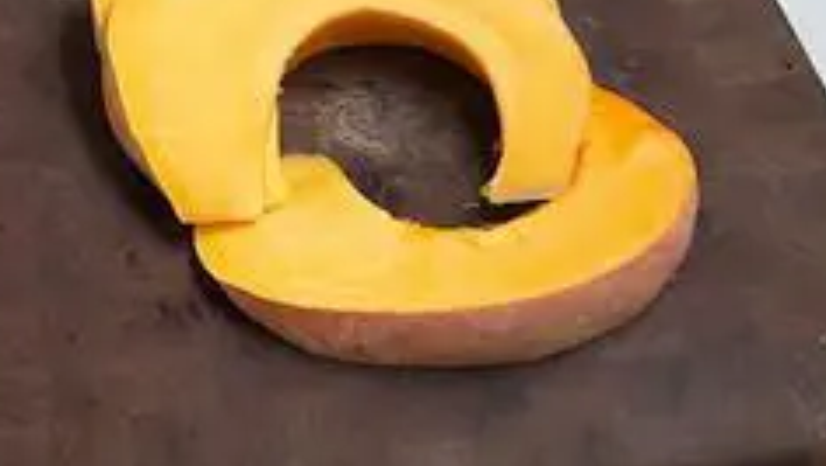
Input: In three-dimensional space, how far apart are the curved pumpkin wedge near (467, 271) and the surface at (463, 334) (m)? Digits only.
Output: 0.023
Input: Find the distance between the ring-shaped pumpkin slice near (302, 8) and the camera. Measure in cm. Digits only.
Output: 120.5
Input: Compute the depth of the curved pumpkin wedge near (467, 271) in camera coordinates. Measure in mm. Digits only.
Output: 1122
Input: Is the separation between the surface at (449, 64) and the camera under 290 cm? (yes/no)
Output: Yes.
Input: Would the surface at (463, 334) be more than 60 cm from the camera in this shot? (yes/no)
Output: Yes.
